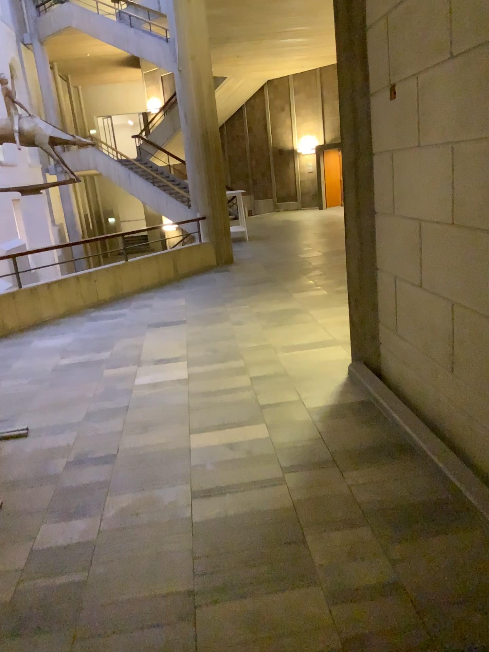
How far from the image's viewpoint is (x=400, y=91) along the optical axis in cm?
311

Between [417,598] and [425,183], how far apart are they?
2.03 m

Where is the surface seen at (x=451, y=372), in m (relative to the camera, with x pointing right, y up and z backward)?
(1.13, -0.29, -2.95)

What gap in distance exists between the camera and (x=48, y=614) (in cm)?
212

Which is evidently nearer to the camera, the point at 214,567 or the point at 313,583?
the point at 313,583

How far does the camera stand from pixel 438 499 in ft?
8.44

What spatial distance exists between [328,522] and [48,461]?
1.79 m

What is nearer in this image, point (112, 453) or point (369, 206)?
point (112, 453)

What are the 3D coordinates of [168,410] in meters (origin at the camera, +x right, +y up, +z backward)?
(-0.54, -0.66, -3.91)

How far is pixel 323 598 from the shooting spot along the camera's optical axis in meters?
2.05

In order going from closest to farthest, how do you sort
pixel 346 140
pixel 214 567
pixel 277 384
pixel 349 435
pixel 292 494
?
pixel 214 567 < pixel 292 494 < pixel 349 435 < pixel 346 140 < pixel 277 384

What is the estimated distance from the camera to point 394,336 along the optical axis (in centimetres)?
374

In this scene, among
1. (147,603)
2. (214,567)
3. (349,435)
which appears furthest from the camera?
(349,435)

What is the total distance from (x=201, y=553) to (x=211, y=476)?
0.62 metres

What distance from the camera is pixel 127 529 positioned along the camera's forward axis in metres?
2.58

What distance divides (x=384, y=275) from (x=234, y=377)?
1.46 metres

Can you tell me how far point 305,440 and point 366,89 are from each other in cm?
236

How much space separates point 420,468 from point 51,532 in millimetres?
1891

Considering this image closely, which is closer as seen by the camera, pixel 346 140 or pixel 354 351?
pixel 346 140

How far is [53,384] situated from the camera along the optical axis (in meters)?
4.67

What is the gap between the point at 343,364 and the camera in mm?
4492

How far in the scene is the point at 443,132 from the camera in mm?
2656

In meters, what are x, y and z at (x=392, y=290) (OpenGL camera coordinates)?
(1.01, 0.19, -3.68)
